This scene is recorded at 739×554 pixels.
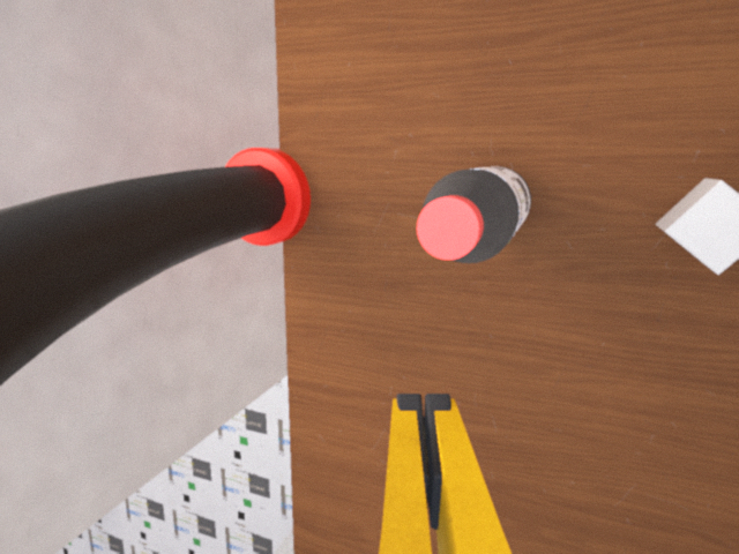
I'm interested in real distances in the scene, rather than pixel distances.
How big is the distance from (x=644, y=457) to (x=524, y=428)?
0.093 metres

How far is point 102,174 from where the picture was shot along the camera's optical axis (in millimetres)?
635

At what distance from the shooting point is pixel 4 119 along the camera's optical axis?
519 millimetres

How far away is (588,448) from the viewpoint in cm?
40.7

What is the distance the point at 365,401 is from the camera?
1.565 ft

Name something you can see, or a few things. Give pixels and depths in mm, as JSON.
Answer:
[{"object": "bottle", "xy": [462, 221], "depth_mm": 230}, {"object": "block", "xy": [707, 224], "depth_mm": 307}]

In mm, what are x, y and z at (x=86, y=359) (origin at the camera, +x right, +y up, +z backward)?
(-370, -108, -638)

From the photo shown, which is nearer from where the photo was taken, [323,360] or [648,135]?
[648,135]

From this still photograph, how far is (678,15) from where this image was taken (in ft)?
1.060

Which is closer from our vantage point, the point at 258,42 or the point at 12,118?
the point at 12,118

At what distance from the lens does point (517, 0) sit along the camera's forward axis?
13.99 inches

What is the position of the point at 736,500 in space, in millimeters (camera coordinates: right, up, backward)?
(280, -171, -374)

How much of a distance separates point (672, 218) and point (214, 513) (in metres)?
2.040

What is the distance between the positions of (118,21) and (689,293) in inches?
28.16

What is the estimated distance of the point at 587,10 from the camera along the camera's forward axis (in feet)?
1.119

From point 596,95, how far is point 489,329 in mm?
197

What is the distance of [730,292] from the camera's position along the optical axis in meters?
0.346

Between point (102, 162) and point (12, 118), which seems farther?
point (102, 162)
